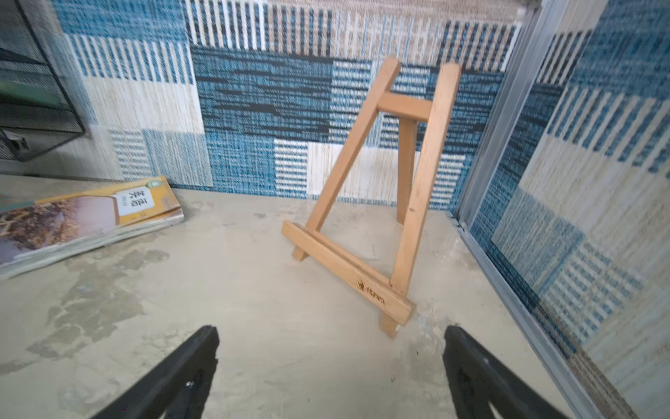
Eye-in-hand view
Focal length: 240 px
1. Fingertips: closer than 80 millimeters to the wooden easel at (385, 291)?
no
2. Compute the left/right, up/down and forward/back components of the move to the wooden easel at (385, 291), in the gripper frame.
54 millimeters right; 94 millimeters down; 121 millimeters forward
